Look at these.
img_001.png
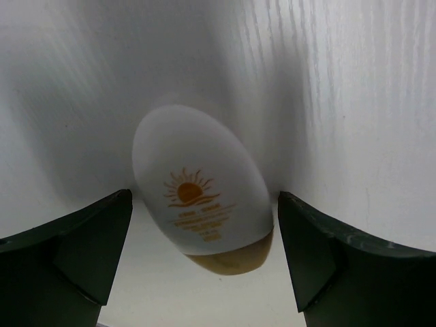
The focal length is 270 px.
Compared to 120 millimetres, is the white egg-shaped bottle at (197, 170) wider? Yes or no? No.
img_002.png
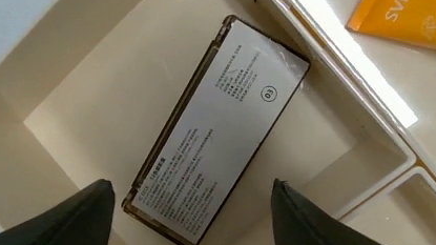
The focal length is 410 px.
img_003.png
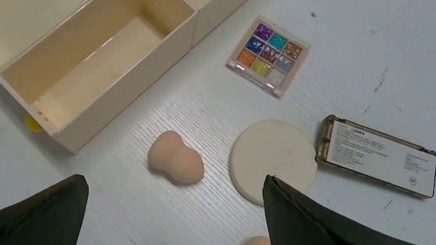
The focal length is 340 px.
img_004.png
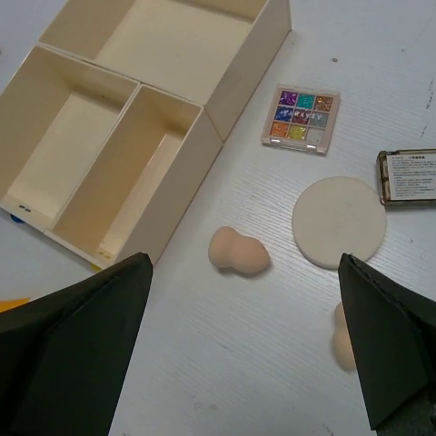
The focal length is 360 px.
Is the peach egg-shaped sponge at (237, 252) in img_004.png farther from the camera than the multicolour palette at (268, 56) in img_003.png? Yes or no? No.
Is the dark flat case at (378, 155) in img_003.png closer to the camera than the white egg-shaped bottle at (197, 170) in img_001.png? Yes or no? No.
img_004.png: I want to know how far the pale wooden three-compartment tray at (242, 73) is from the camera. Approx. 357 millimetres.
